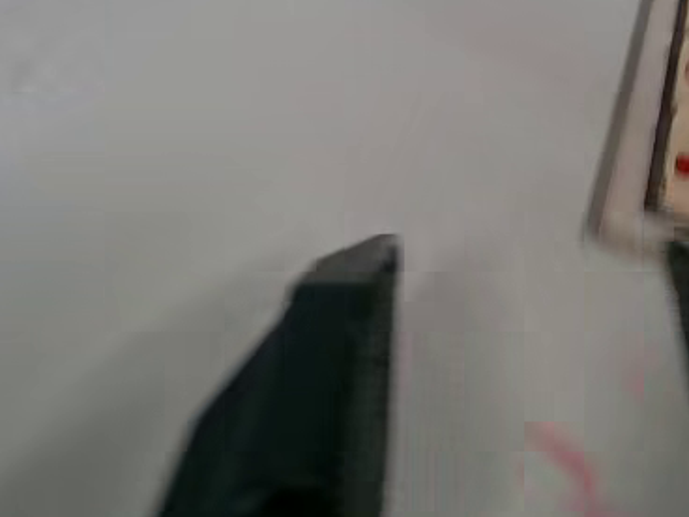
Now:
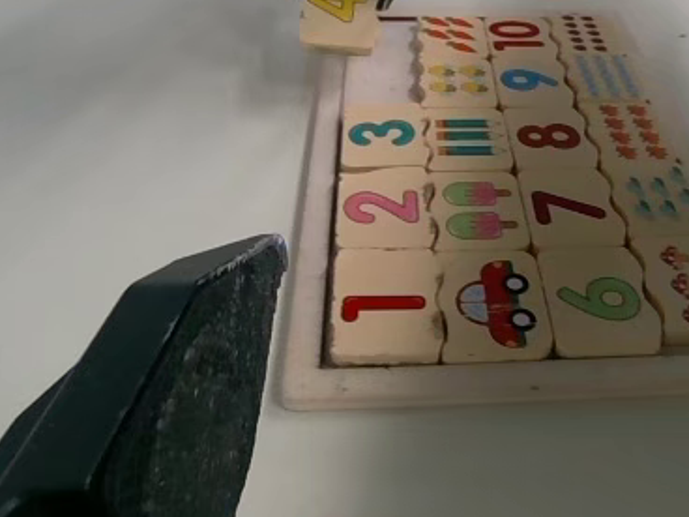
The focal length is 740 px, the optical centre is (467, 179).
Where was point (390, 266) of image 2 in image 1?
out of view
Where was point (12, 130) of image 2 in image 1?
out of view
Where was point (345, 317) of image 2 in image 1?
[678, 170]
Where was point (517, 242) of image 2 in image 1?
out of view
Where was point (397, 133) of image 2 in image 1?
out of view
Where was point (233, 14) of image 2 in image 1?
out of view
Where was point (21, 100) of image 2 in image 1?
out of view
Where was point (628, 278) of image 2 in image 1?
out of view
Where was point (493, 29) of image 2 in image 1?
out of view
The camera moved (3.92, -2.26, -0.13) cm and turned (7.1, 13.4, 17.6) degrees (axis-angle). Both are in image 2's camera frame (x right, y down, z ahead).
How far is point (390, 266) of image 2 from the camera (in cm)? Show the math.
Match in image 1: out of view, so can't triangulate
Depth ≈ 19.7 cm
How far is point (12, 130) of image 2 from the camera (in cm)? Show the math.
Match in image 1: out of view, so can't triangulate
Depth ≈ 23.9 cm
